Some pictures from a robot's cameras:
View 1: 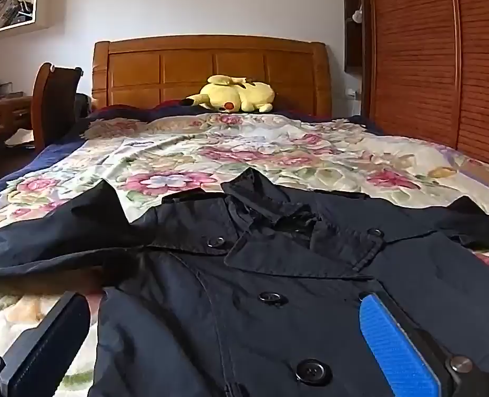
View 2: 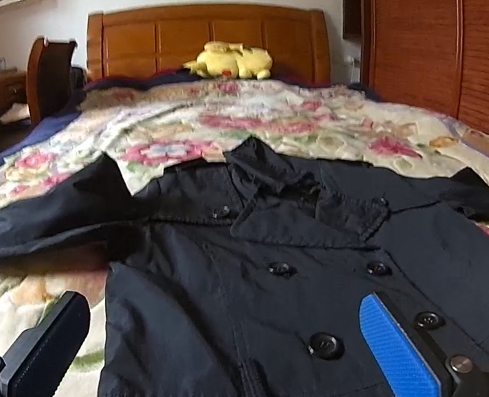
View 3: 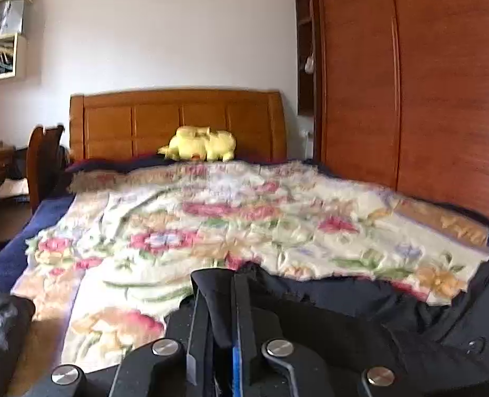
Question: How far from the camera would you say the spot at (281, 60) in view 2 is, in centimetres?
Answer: 174 centimetres or so.

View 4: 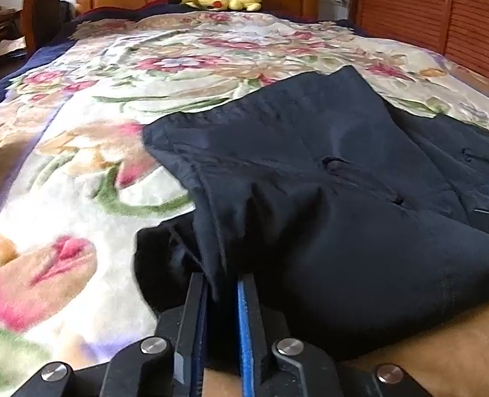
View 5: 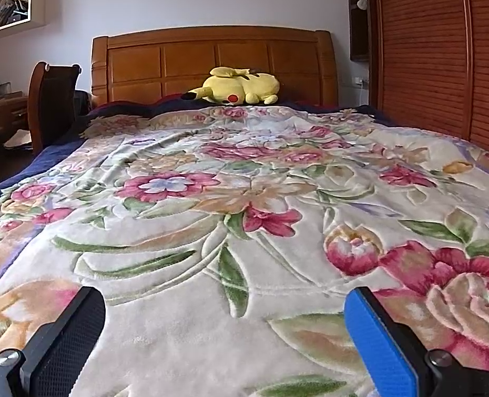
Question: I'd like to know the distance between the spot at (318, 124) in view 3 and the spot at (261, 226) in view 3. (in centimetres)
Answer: Looks like 116 centimetres.

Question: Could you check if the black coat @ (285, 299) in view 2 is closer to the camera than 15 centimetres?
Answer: nope

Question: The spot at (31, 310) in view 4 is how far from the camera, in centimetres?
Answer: It's 14 centimetres away.

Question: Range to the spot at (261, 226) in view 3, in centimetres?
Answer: About 96 centimetres.

